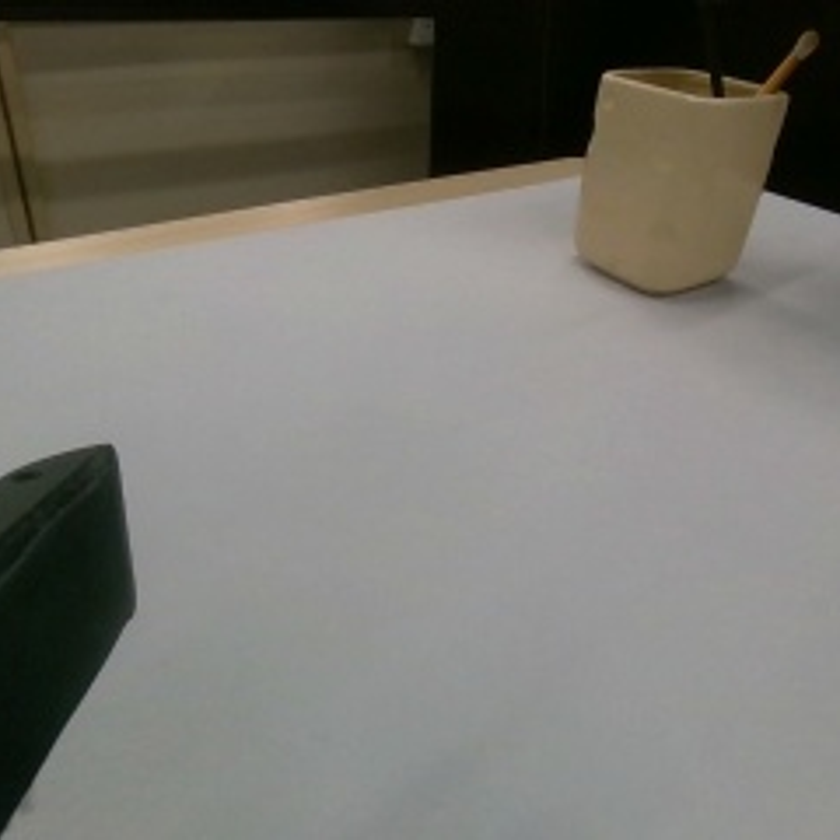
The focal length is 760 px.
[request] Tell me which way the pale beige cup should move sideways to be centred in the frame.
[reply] left
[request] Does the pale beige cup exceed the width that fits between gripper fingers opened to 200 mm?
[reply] no
